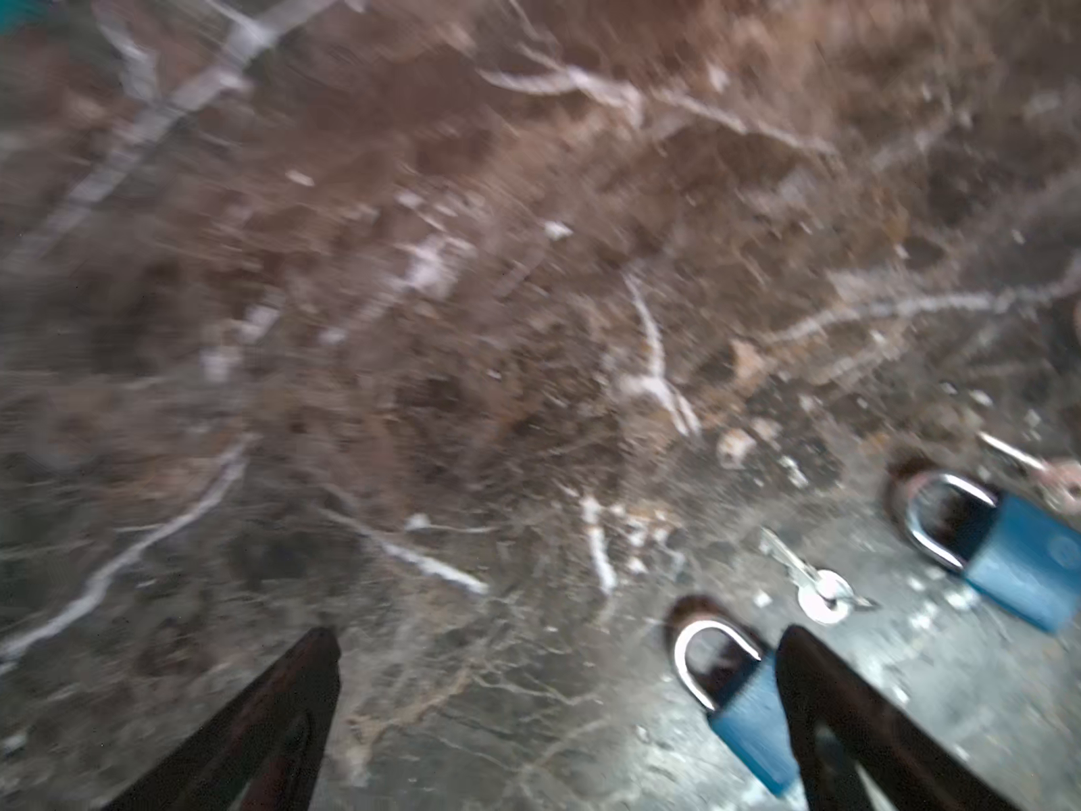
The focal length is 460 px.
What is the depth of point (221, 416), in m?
0.224
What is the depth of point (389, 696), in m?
0.200
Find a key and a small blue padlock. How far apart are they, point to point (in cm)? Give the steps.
Key: pixel (1063, 482), depth: about 17.9 cm
Small blue padlock: pixel (1023, 559), depth: about 16.6 cm
Gap in the image plane: about 3.8 cm
Depth gap = 17.9 - 16.6 = 1.3 cm
Distance = sqrt(gap in the image plane^2 + depth gap^2) = sqrt(3.8^2 + 1.3^2) = 4.0 cm
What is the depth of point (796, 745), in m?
0.089
